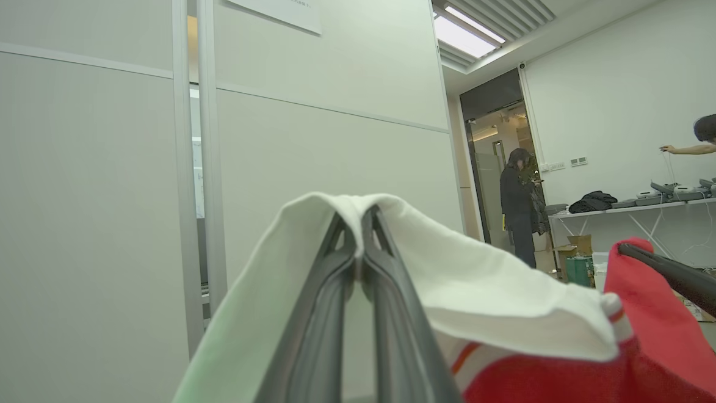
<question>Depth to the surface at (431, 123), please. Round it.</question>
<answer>It's 125 centimetres away.</answer>
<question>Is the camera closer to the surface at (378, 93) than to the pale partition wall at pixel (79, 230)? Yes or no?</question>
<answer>No.</answer>
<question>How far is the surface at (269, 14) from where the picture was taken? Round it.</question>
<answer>82 centimetres from the camera.</answer>
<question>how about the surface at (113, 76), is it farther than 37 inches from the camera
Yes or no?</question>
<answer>No.</answer>
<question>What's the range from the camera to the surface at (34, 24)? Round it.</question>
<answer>That's 46 centimetres.</answer>
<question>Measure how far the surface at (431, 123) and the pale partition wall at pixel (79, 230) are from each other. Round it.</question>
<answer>Just about 117 centimetres.</answer>
